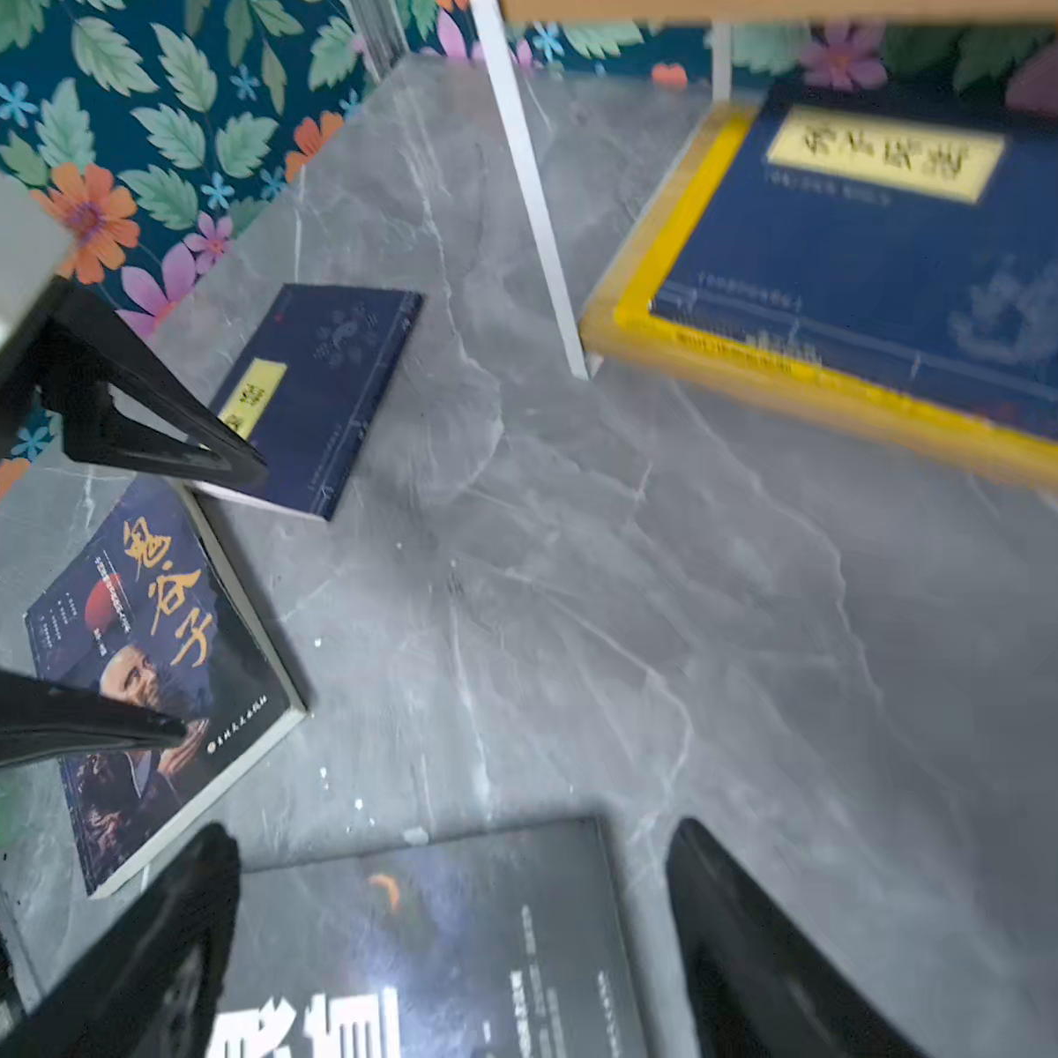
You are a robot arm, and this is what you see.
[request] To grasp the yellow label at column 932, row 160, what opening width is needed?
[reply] About 3.2 centimeters.
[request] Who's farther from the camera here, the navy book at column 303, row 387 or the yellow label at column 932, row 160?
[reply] The navy book.
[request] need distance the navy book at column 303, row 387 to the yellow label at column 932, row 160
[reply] About 38.0 centimeters.
